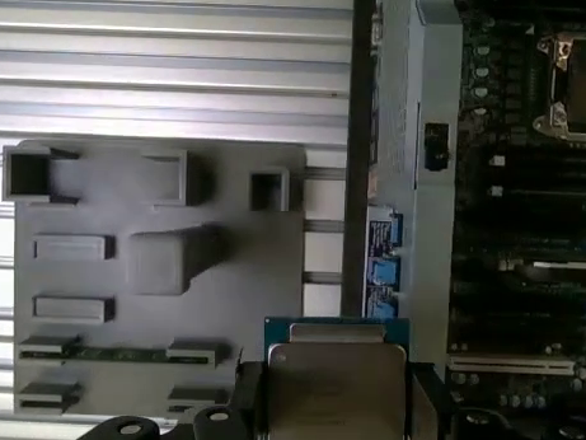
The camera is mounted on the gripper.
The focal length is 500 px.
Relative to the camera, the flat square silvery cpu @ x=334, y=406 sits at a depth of 15.5 centimeters.
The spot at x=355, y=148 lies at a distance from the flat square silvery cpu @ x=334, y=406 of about 23.4 centimeters.
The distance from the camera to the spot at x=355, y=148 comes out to 36.0 centimeters.
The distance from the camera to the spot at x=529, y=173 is 35.2 centimeters.
